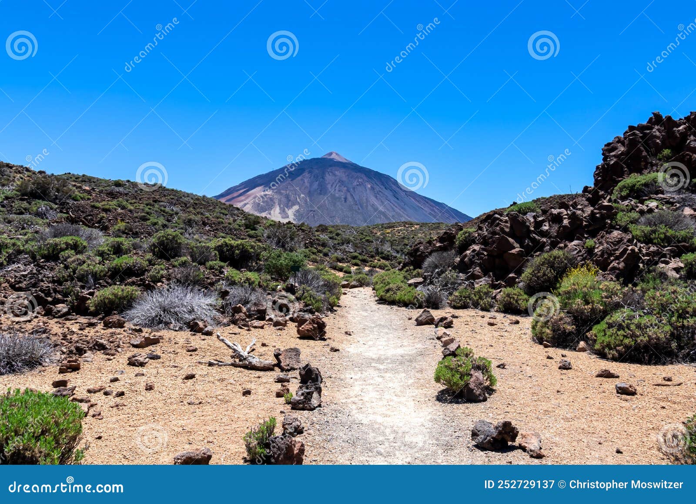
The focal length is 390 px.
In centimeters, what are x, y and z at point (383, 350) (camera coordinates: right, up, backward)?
(77, -217, -859)

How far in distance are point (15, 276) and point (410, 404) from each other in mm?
9866

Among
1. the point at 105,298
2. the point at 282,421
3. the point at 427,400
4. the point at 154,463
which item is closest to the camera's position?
the point at 154,463

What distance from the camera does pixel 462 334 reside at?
9.34m

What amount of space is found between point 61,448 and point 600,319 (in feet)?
28.3

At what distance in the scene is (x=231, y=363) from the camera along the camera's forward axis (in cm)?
666

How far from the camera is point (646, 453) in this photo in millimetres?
3623

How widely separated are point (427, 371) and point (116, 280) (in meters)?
7.97

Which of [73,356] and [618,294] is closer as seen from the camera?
[73,356]

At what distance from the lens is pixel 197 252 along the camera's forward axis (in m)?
13.4

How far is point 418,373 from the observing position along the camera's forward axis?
682 cm

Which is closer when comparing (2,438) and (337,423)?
(2,438)

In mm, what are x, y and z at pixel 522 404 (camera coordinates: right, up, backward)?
(2264, -1974, -5039)

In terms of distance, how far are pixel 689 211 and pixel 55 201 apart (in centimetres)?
2880

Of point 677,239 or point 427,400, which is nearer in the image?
point 427,400

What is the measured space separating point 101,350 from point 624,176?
1888 cm

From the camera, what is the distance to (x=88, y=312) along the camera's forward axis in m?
8.41

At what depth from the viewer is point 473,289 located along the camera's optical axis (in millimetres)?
13594

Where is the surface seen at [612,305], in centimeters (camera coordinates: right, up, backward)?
(522, -105, -766)

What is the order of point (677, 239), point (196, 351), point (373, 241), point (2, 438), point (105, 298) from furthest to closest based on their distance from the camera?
point (373, 241), point (677, 239), point (105, 298), point (196, 351), point (2, 438)

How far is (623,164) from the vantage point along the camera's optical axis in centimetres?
1647

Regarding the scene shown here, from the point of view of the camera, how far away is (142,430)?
161 inches

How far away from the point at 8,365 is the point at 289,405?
4.11 m
